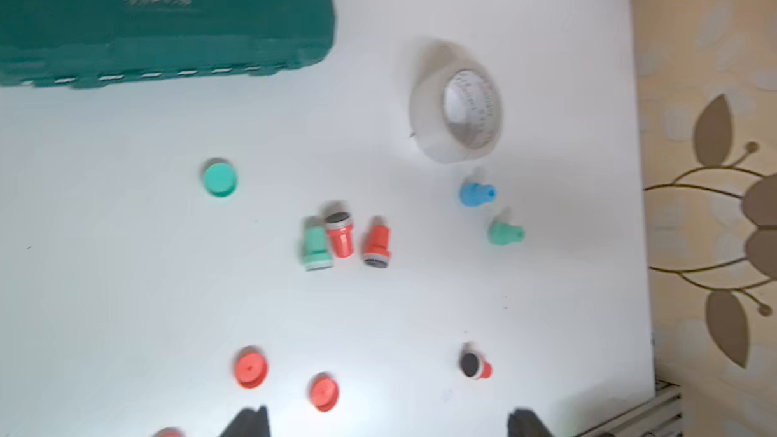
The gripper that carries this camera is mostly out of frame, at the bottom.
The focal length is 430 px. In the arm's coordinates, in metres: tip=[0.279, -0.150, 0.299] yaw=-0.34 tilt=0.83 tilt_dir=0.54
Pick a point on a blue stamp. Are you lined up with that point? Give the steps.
Blue stamp: at (474, 194)
Spot straight below the gripper: (176, 308)
Gap right in the picture ≈ 0.289 m
Gap up in the picture ≈ 0.099 m
Picture right, in the arm's axes = (cos(yaw), sin(yaw)) = (cos(-0.34), sin(-0.34)) = (0.943, -0.333)
Picture up, in the arm's axes = (-sin(yaw), cos(yaw)) = (0.333, 0.943)
Move = gap right * picture right + gap up * picture up = 0.289 * (0.943, -0.333) + 0.099 * (0.333, 0.943) = (0.305, -0.003) m
Target = tip + move = (0.279, -0.150) + (0.305, -0.003) = (0.584, -0.153) m
Distance to move = sqrt(0.305^2 + (-0.003)^2) = 0.305 m
Lined up (within 0.02 m)? 0.305 >= 0.02, so no
